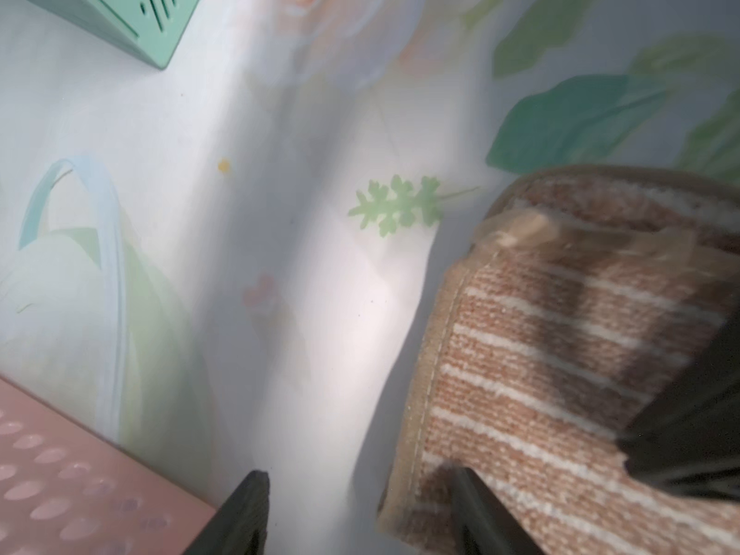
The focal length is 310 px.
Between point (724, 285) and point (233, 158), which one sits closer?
point (724, 285)

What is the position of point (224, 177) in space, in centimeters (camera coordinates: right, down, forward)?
(-6.5, -4.2, 13.9)

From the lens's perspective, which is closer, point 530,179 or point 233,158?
point 530,179

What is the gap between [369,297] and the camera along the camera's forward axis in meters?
0.12

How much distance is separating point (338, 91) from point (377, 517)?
0.15 meters

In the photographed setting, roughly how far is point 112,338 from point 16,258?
8.7cm

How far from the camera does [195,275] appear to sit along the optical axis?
138mm

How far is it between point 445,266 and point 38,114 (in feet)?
0.80

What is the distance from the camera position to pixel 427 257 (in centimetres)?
11.2

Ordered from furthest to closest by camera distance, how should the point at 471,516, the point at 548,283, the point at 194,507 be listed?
the point at 194,507 → the point at 548,283 → the point at 471,516

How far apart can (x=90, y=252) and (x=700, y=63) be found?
25.4 centimetres

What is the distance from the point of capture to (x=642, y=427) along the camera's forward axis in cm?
8.1

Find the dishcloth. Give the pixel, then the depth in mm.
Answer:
[551,359], 96 mm

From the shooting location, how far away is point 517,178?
0.351 ft

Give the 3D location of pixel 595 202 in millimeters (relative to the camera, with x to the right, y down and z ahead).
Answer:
(69, -21, 98)

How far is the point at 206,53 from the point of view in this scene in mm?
149

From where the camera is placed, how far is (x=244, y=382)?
125 millimetres

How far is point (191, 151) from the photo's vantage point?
0.14 meters
